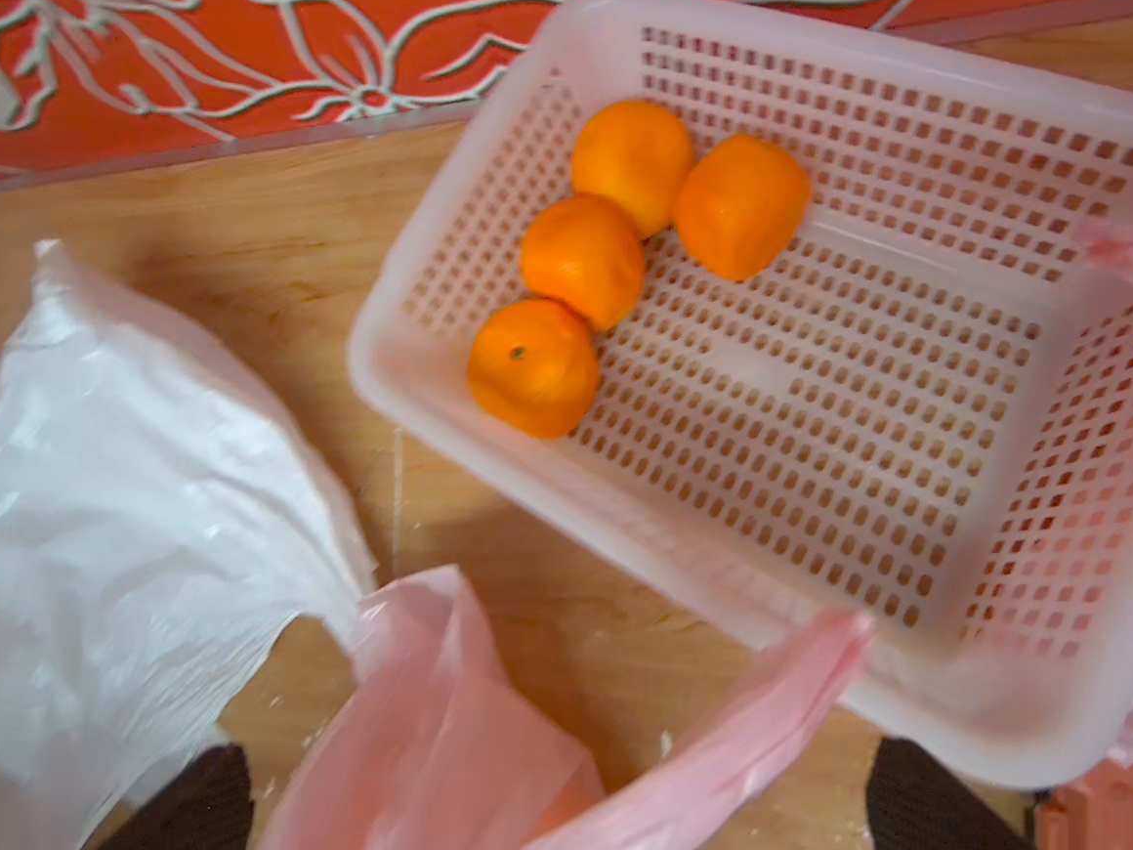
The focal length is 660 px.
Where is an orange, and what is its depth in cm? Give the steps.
Location: (630, 165)
Opposite edges: (612, 200), (660, 106)
Apparent span = √((660 − 612)² + (200 − 106)²) = 106 px
Physical span ≈ 6.0 cm
Distance from the camera = focal length × physical span / apparent span = 660 × 6.0 / 106 = 37.4 cm
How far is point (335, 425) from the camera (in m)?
0.46
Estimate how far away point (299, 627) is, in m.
0.42
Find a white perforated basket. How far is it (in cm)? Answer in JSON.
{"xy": [924, 430], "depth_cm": 34.9}
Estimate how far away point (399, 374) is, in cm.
34.5
